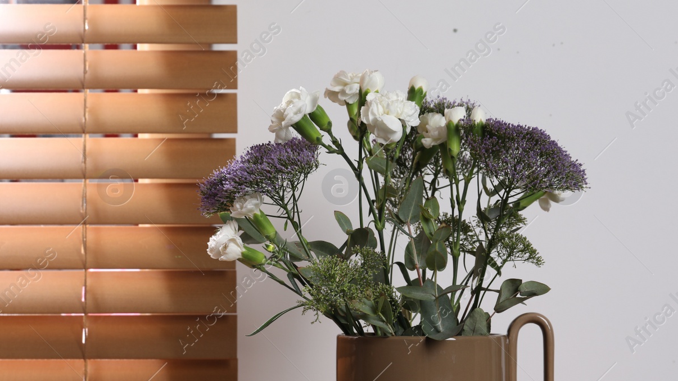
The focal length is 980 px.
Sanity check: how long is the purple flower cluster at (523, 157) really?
3.9 inches
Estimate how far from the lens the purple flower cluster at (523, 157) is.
28.6 inches
